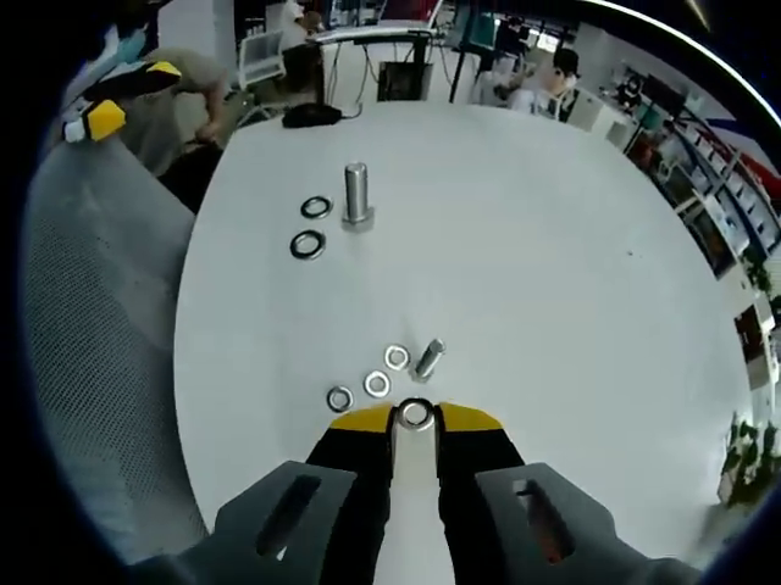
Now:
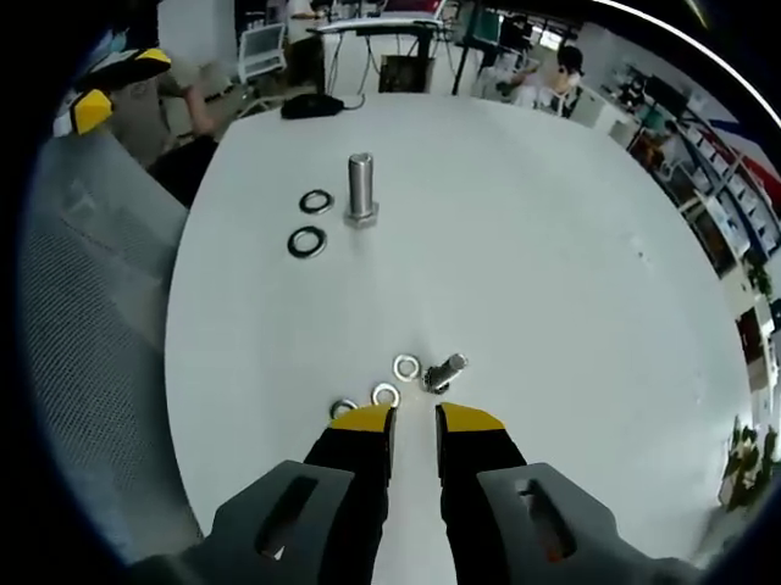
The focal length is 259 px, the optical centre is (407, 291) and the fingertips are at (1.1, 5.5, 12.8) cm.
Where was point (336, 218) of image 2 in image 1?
[334, 222]
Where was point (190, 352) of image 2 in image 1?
[199, 347]
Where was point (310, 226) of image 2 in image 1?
[310, 229]
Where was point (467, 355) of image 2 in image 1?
[445, 341]
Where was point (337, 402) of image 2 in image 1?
[332, 389]
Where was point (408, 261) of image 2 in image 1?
[400, 260]
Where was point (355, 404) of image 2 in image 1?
[350, 391]
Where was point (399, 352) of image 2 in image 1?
[390, 343]
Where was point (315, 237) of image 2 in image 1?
[315, 239]
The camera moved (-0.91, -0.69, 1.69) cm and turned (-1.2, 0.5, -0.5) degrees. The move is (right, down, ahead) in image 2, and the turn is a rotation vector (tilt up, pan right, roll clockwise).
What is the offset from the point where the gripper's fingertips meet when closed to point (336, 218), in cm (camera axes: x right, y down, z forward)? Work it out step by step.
Same point in image 1: (334, 222)
Lens distortion: small
With the camera's turn undone = (334, 222) rotated by (1.2, -0.5, 0.5) degrees = (332, 215)
Disparity in x = 332 - 336 = -4 px, too small to triangulate
Depth by eye: about 22.5 cm
Right of the camera: about -6.6 cm
Down from the camera: about -6.7 cm
From the fingertips = (right, down, depth) - fingertips = (-6.6, -6.7, 22.5) - (1.1, 5.5, 12.8) = (-7.7, -12.2, 9.7) cm
Between the fingers? no
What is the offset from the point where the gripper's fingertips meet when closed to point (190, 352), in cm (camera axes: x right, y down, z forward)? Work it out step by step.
Same point in image 1: (199, 347)
Lens distortion: too large to triangulate
Depth by eye: about 14.8 cm
Right of the camera: about -17.4 cm
Down from the camera: about 5.0 cm
From the fingertips = (right, down, depth) - fingertips = (-17.4, 5.0, 14.8) - (1.1, 5.5, 12.8) = (-18.5, -0.5, 2.0) cm
Between the fingers? no
